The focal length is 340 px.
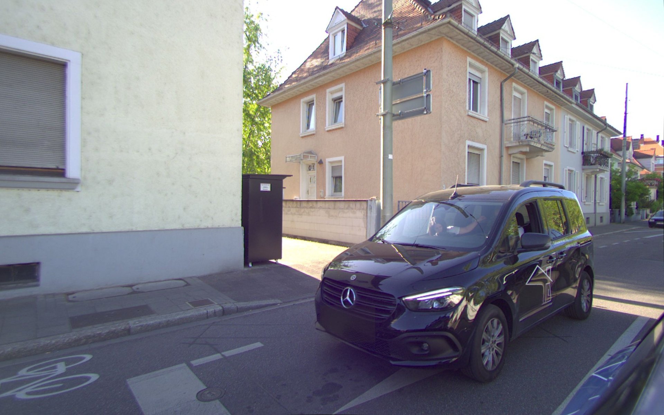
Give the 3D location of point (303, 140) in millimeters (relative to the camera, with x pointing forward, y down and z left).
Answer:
(18420, -3226, 1282)

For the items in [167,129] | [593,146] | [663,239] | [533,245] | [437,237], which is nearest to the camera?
[533,245]

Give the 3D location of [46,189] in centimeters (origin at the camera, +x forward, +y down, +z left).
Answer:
(519, -20, 426)

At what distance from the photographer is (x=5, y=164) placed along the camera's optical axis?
5.02 m

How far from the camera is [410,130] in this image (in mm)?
13125

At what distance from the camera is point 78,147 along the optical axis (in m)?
5.41

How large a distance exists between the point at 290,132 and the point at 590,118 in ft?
68.9

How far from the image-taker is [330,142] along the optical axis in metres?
16.7

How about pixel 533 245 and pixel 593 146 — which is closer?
pixel 533 245

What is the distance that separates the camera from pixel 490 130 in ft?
47.1

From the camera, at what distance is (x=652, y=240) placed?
1545 cm

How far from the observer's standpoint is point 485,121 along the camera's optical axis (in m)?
14.1

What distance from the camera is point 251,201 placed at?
7.43m

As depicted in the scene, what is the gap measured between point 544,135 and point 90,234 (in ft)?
67.3

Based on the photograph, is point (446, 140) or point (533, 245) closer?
point (533, 245)

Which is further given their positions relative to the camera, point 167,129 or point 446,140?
point 446,140

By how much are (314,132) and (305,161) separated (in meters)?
1.68

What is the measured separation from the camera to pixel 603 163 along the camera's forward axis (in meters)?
22.9

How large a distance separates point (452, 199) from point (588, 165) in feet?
82.5

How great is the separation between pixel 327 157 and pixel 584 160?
60.8ft

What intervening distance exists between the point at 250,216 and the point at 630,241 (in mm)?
16643

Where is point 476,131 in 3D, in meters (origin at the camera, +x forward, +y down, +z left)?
(13.65, -2.75, -5.94)

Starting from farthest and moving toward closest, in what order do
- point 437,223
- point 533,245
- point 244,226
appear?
point 244,226 → point 437,223 → point 533,245
